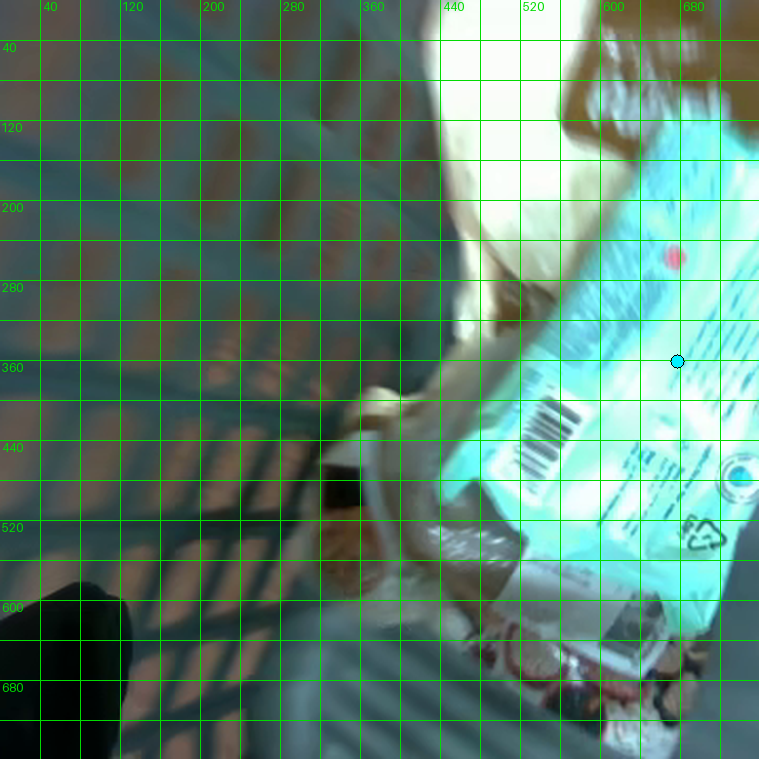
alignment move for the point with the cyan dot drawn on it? right by 59 mm / up by 1 mm
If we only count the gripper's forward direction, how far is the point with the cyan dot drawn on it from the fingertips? approx. 87 mm
